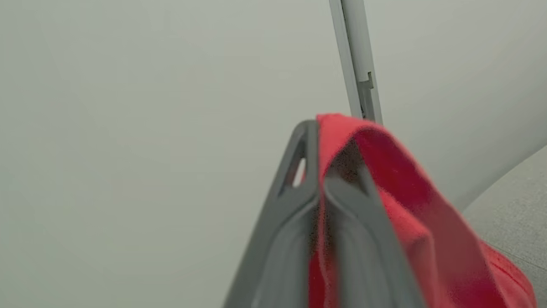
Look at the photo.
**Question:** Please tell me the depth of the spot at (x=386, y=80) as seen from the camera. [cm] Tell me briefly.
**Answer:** Looks like 80 centimeters.

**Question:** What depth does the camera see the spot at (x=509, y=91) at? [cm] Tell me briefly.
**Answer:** I'd say 100 centimeters.

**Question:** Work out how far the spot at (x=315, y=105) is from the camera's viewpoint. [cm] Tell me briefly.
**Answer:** It's about 73 centimeters away.

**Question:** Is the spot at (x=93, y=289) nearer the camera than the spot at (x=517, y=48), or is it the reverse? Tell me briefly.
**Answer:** The spot at (x=93, y=289) is in front.

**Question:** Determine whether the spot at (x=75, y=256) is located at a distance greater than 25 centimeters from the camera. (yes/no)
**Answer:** yes

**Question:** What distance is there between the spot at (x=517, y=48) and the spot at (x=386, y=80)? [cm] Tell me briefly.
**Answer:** About 47 centimeters, straight-line.

